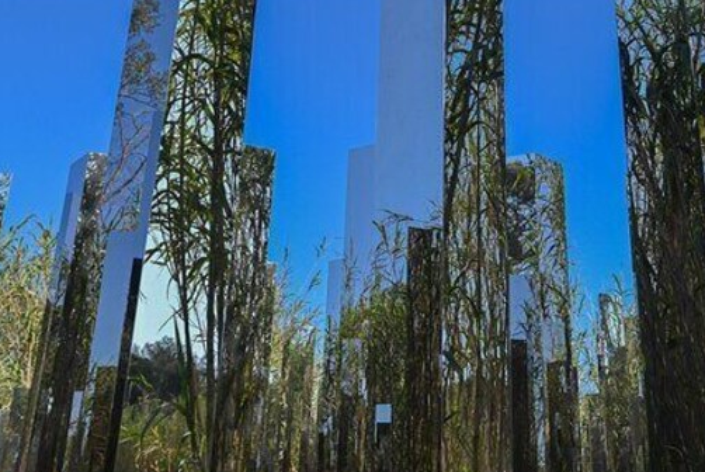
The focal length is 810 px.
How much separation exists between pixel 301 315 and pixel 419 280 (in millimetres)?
1889

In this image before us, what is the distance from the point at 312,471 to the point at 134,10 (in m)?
2.02

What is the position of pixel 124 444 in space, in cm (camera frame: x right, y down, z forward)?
(-44, 40, 163)

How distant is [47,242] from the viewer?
177 inches

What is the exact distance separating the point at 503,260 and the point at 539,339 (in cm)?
130

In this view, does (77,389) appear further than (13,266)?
No

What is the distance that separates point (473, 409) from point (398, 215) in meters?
0.46

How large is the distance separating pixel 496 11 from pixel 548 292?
5.03ft

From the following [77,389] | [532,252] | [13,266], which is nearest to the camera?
[77,389]

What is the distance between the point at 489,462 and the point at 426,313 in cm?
35

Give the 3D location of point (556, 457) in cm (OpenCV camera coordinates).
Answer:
(75, 81, 293)

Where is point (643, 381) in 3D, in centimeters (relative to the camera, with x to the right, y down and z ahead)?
(65, 33, 177)

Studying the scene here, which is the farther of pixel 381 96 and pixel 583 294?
pixel 583 294

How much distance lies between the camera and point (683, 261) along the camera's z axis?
1.79m

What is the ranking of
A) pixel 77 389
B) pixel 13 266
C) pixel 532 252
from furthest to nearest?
pixel 13 266, pixel 532 252, pixel 77 389

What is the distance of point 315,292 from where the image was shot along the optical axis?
11.8 feet

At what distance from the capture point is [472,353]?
1.80 meters

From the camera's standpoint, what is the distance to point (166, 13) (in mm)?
1810

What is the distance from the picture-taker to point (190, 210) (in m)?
1.75

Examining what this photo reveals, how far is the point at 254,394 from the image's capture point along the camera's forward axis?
187 centimetres

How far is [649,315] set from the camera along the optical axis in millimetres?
1791

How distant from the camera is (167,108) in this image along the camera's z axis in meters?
1.77
